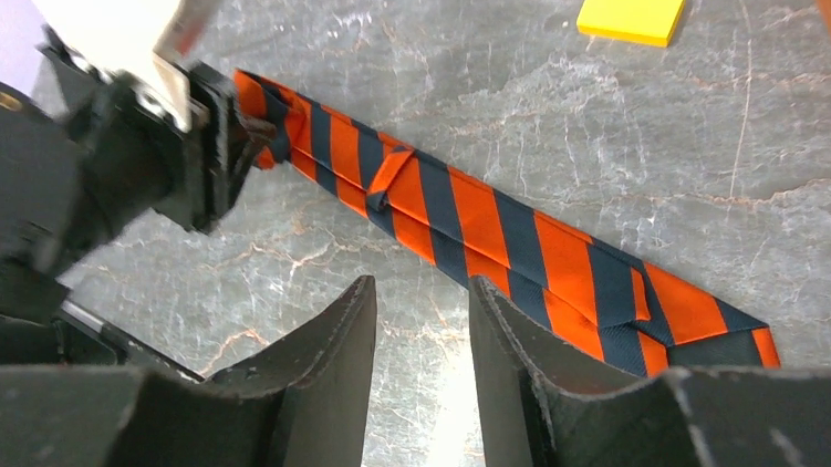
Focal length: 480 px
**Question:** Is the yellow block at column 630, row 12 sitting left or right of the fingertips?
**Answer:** right

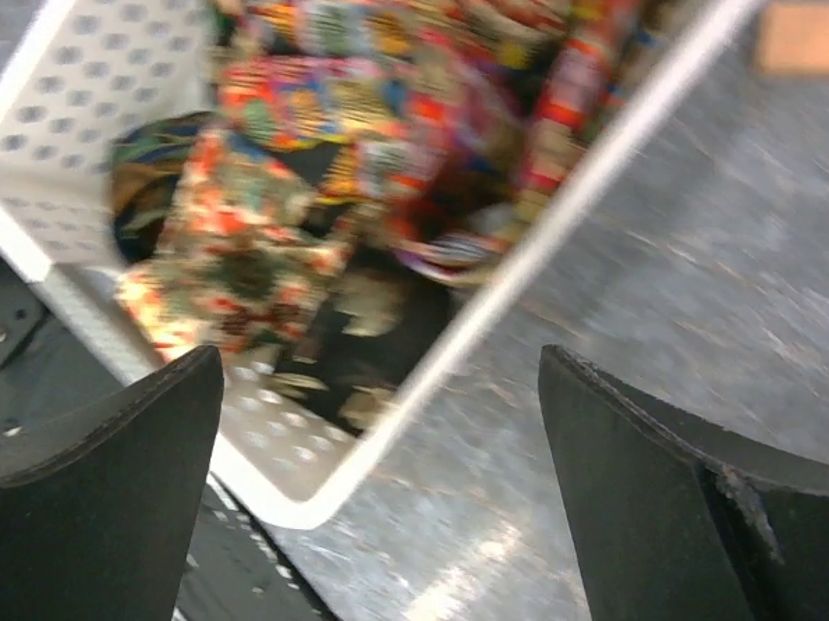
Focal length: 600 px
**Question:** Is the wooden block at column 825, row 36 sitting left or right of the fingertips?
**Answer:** right

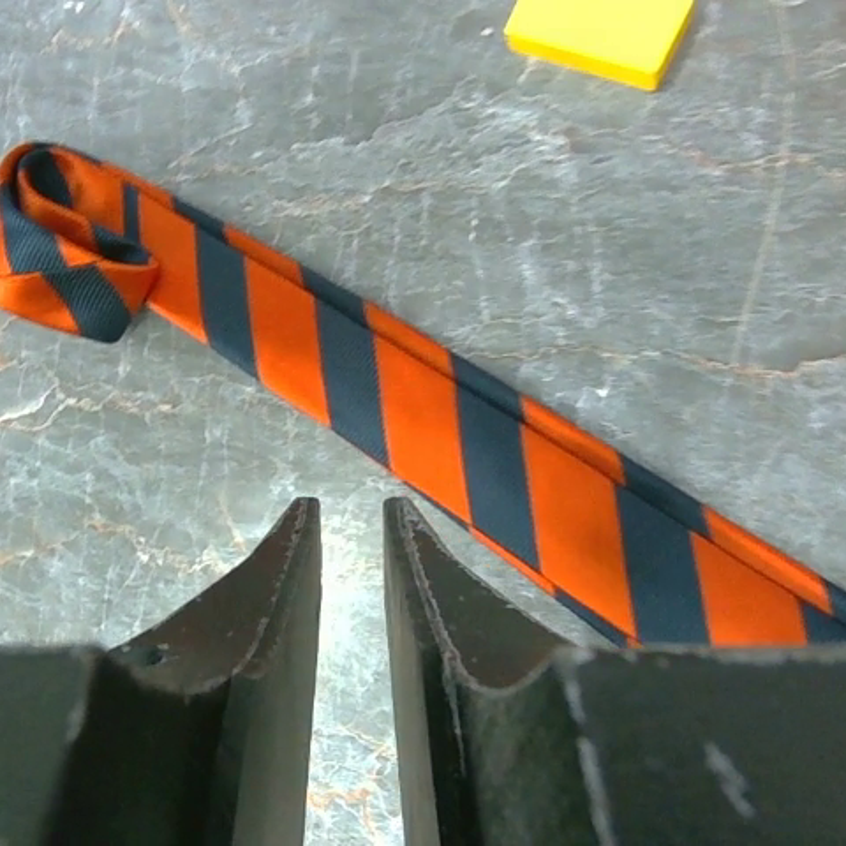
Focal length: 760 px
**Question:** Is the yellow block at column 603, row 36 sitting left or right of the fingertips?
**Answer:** right

